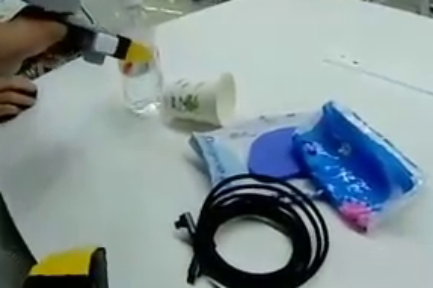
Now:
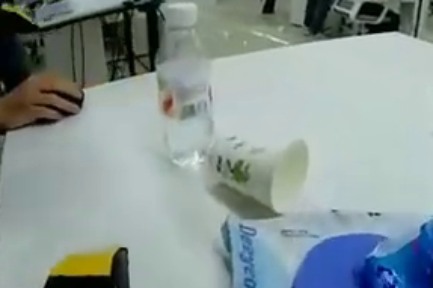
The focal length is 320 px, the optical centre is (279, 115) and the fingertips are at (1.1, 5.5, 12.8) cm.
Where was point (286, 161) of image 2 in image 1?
[222, 88]
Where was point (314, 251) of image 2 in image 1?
[255, 142]
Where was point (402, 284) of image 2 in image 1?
[320, 147]
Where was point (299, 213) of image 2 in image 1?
[238, 123]
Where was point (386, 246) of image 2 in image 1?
[304, 128]
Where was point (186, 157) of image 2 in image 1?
[144, 105]
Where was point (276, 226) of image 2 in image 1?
[226, 133]
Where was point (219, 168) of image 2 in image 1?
[174, 105]
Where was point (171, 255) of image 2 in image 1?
[157, 171]
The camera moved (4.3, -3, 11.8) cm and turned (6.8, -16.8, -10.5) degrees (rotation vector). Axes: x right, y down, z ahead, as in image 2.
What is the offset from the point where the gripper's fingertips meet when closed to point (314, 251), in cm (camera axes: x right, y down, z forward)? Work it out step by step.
Match in image 1: (255, 142)
Lens distortion: too large to triangulate
Depth ≈ 24.3 cm
Right of the camera ≈ 2.9 cm
Down from the camera ≈ 11.1 cm
Offset = (right, down, depth) - fingertips = (2.9, 11.1, 24.3) - (1.1, 5.5, 12.8) = (1.8, 5.6, 11.5) cm
Would the fingertips close on that exact spot? no
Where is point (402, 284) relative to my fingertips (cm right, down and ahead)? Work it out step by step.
Match in image 1: (320, 147)
Lens distortion: too large to triangulate
Depth ≈ 19.5 cm
Right of the camera ≈ 8.9 cm
Down from the camera ≈ 12.2 cm
Offset = (right, down, depth) - fingertips = (8.9, 12.2, 19.5) - (1.1, 5.5, 12.8) = (7.8, 6.7, 6.7) cm
Would the fingertips close on that exact spot? no
